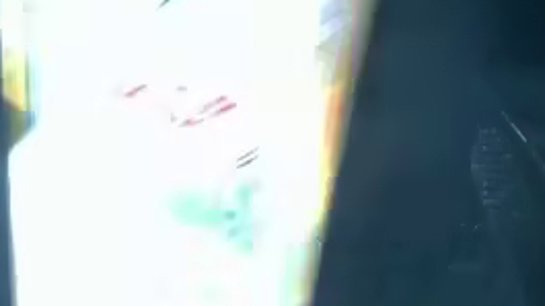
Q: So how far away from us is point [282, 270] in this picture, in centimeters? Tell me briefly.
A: The depth of point [282, 270] is 12.9 cm.
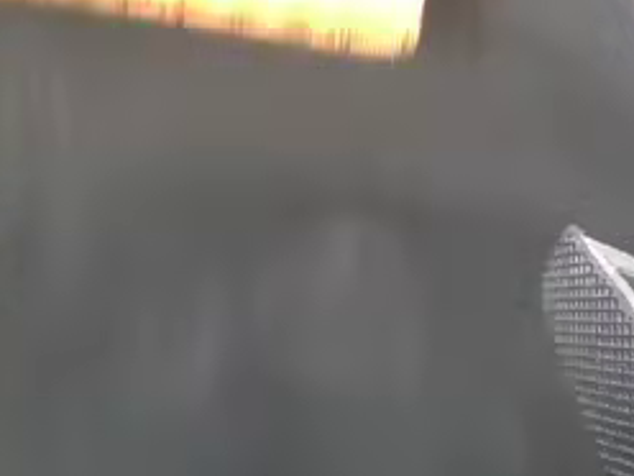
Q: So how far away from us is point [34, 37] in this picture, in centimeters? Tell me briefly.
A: The depth of point [34, 37] is 38.3 cm.
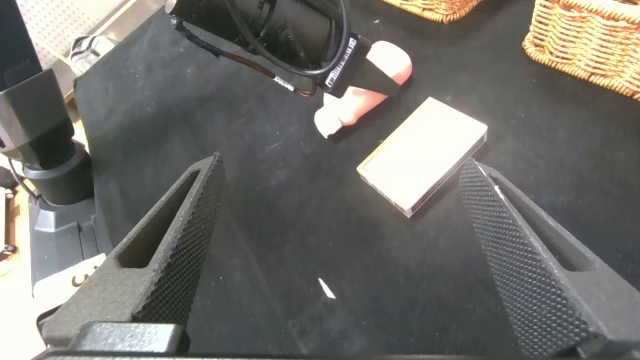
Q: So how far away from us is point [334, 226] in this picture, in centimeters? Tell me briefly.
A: The depth of point [334, 226] is 29.3 cm.
